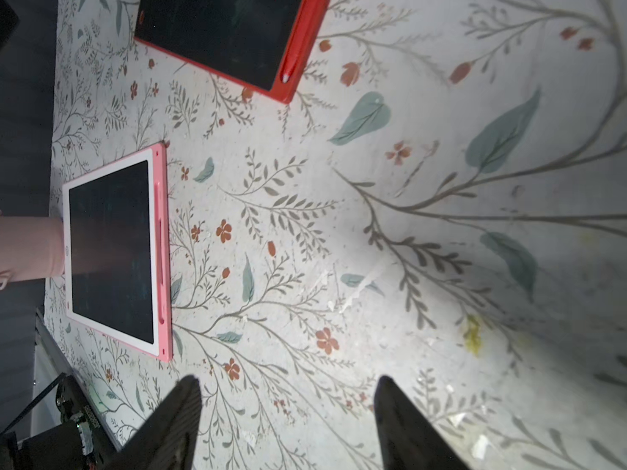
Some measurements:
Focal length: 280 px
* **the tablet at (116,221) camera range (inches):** 12.4
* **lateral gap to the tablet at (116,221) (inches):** 7.6 left
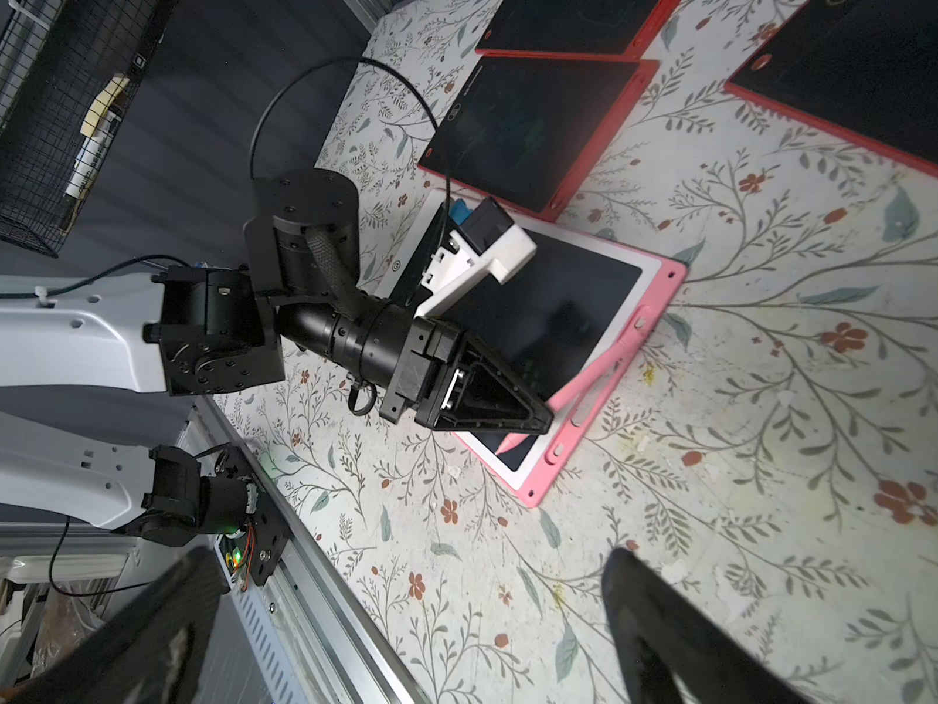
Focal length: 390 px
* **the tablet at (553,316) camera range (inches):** 12.4
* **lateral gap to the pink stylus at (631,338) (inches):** 5.9 right
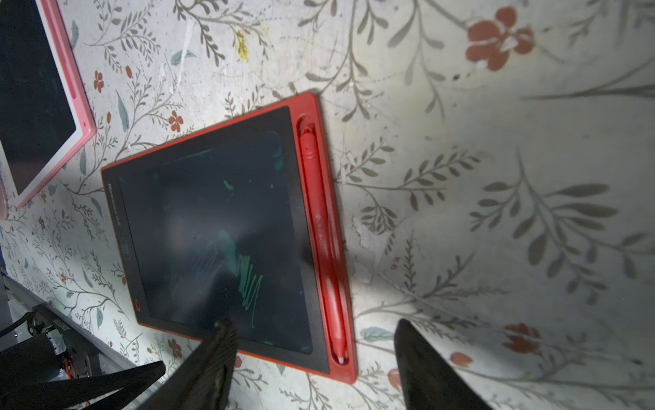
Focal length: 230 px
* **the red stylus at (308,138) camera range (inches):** 4.4
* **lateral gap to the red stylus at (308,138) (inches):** 0.2 left
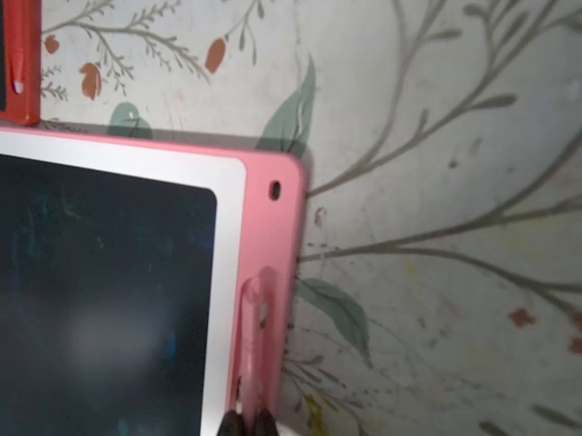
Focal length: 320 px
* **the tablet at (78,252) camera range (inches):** 4.9
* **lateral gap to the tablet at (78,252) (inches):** 2.7 left
